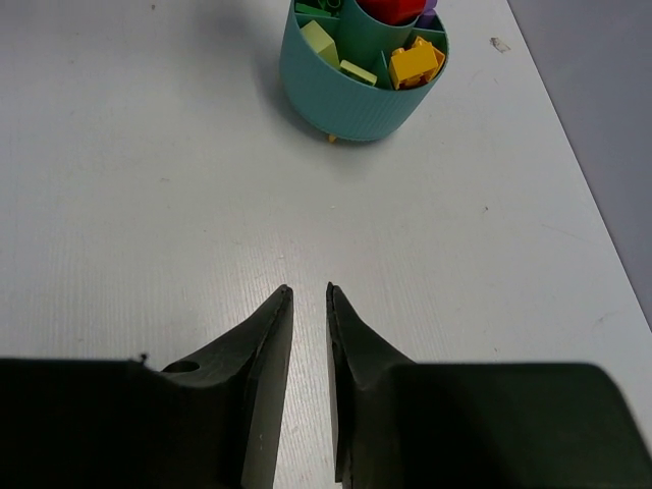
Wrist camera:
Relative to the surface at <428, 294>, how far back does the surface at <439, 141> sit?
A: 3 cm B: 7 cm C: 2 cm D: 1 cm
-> B
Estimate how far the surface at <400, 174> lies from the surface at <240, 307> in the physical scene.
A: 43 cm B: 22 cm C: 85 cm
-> B
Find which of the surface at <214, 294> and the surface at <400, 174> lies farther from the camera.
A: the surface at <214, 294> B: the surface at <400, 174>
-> B
